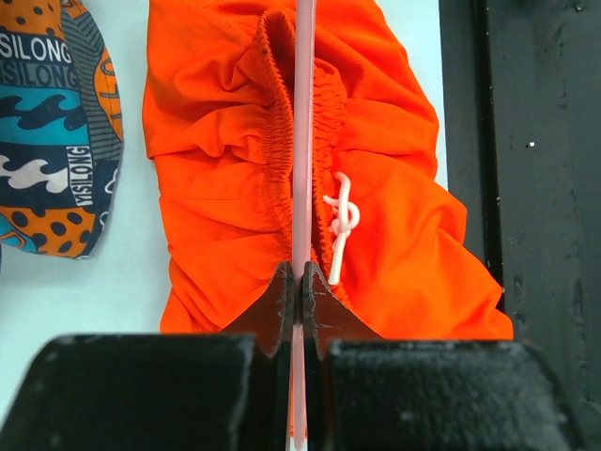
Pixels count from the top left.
[INFO] depth at the point at 181,108: 32.6 cm.
[INFO] distance camera to the point at 80,349: 3.4 cm.
[INFO] 3D distance between the point at 181,108 and the point at 31,108: 12.1 cm.
[INFO] the point at 103,115 camera range: 34.4 cm.
[INFO] distance camera to the point at 359,143: 30.6 cm.
[INFO] the point at 177,92 z-depth: 31.6 cm.
[INFO] estimated depth of the point at 462,205: 30.1 cm.
